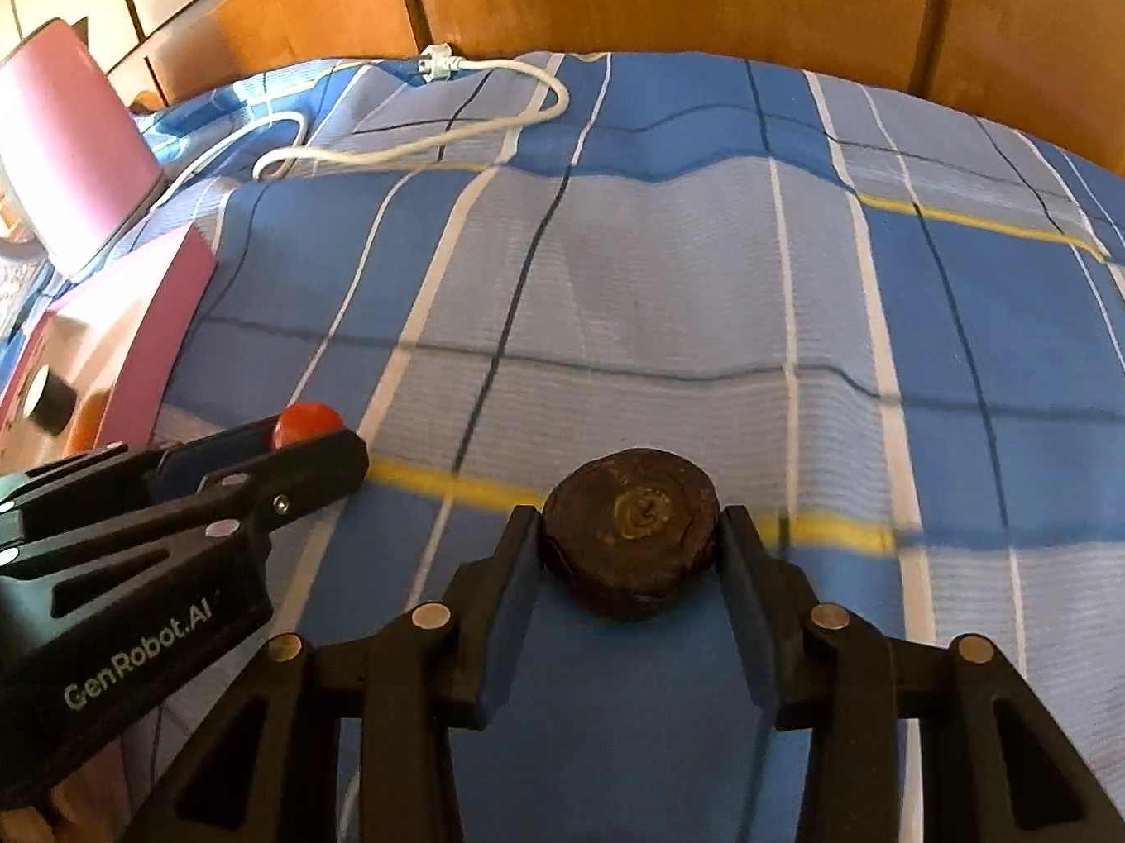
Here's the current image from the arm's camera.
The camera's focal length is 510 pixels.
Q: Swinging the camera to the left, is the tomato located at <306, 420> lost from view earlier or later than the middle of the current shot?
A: later
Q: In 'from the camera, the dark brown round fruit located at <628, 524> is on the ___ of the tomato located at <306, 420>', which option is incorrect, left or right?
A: left
